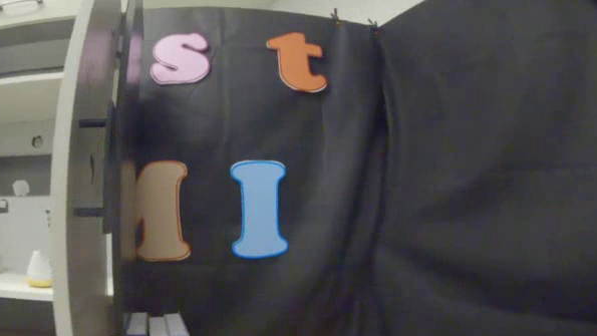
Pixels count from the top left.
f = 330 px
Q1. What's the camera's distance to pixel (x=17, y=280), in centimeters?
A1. 41.8

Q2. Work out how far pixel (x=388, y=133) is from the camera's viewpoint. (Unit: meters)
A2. 1.086

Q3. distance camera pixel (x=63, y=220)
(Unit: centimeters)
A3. 20.8

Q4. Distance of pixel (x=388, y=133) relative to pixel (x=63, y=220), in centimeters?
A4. 103.0

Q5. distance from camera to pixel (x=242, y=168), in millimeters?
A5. 931

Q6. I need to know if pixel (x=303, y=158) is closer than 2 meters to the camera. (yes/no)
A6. Yes.

